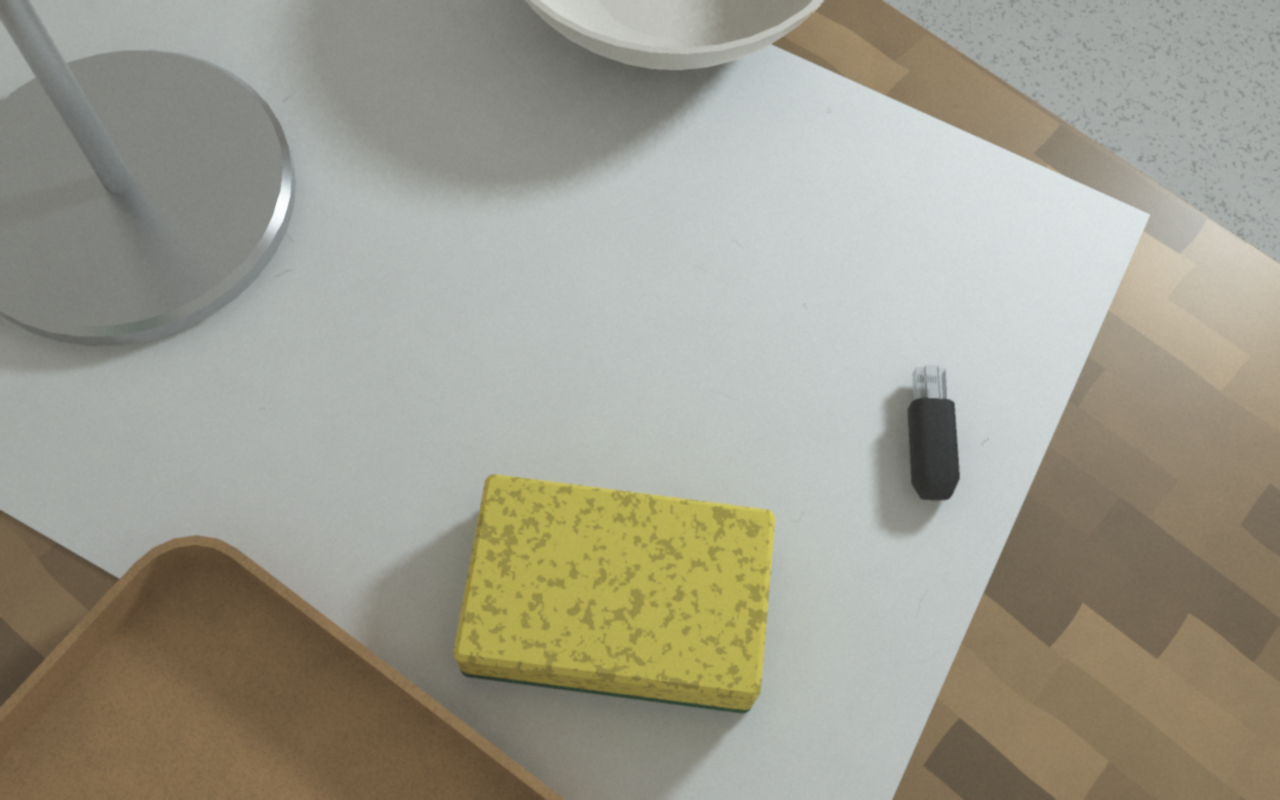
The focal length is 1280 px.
depth reading for the sponge at (617,594) (cm) = 44.2
the spot at pixel (1158,15)/the spot at pixel (265,781) farther from lens = spot at pixel (1158,15)
the spot at pixel (189,541) depth (cm) = 45.0
the plug at (932,435) depth estimate (cm) = 48.6
